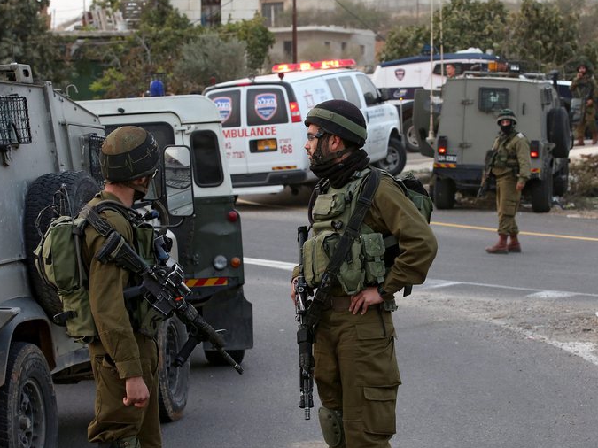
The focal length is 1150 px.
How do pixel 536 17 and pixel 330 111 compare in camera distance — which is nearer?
pixel 330 111

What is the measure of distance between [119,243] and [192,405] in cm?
356

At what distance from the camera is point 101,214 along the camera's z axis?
196 inches

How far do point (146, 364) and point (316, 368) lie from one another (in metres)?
0.75

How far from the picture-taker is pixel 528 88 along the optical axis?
19.5 m

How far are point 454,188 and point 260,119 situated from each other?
3893mm

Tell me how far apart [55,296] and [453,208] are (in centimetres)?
1506

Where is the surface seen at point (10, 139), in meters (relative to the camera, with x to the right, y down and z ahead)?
(-1.56, -0.46, 6.26)

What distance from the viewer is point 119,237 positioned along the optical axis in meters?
4.86

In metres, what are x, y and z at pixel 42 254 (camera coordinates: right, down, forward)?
(-1.11, 0.13, 5.01)

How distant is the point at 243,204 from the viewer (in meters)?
21.5

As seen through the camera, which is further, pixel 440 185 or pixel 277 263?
pixel 440 185

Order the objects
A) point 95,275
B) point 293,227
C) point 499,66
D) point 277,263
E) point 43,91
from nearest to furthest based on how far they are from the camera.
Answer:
point 95,275 → point 43,91 → point 277,263 → point 293,227 → point 499,66

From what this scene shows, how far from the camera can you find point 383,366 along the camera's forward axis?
4984mm

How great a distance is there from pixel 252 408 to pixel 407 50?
37920mm

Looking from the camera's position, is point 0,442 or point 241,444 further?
point 241,444

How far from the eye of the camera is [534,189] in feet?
65.0

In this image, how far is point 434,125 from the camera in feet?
74.7

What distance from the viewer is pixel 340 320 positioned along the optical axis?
5.04m

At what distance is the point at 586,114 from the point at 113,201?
81.4 ft

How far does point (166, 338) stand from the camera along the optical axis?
764 centimetres

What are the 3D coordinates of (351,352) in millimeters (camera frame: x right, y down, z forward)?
(227, 559, 4985)

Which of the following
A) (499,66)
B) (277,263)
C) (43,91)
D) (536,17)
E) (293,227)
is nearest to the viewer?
(43,91)
